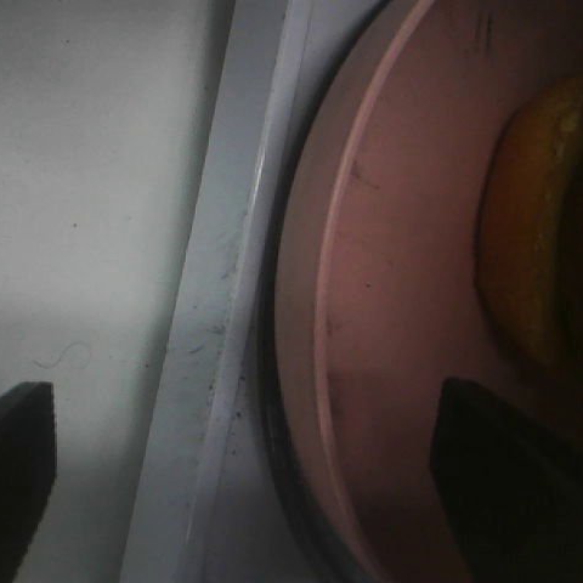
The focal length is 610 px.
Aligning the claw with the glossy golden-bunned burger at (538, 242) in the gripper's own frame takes 96 mm right and 10 mm up.
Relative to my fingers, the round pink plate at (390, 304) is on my right.
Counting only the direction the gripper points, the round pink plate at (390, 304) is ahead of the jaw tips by 73 mm.
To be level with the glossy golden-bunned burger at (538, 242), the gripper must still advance 83 mm.
